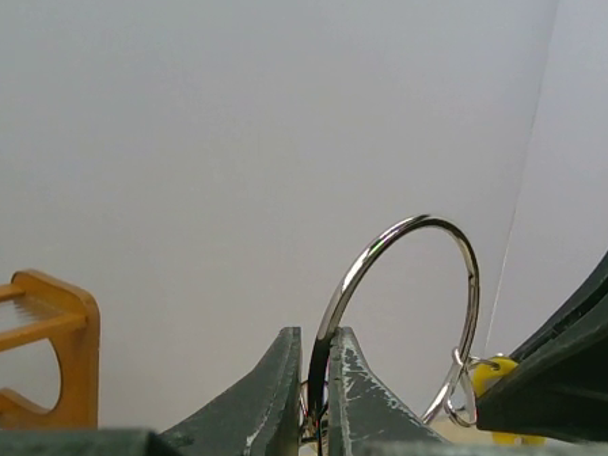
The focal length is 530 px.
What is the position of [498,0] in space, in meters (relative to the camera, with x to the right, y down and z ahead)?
(0.290, -0.338, 0.772)

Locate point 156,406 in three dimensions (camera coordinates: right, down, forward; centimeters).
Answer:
(-18.5, 22.6, 67.2)

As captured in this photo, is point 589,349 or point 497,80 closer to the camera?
point 589,349

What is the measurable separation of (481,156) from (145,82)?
515 millimetres

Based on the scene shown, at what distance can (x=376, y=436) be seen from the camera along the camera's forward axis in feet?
0.24

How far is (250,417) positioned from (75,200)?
1.795 feet

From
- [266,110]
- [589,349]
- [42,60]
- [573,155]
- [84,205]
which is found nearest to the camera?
[589,349]

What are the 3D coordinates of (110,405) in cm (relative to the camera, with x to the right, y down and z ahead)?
(-23.2, 21.3, 64.5)

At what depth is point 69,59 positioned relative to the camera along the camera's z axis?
54.5cm

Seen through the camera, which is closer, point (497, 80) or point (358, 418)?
point (358, 418)

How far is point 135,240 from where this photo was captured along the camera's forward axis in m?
0.62

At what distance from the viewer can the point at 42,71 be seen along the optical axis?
537 millimetres

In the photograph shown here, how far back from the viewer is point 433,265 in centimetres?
83.6

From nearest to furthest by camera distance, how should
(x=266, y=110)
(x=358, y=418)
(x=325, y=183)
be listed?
(x=358, y=418) → (x=266, y=110) → (x=325, y=183)

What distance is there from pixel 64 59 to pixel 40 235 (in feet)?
0.59

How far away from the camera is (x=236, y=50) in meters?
0.62

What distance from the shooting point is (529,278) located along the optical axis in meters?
0.86

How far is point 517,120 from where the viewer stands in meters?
0.85

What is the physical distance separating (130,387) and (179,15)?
43.3 cm

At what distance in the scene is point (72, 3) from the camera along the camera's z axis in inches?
21.07

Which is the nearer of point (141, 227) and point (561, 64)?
point (141, 227)

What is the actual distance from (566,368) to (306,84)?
54.3 cm

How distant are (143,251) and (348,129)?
0.30 metres
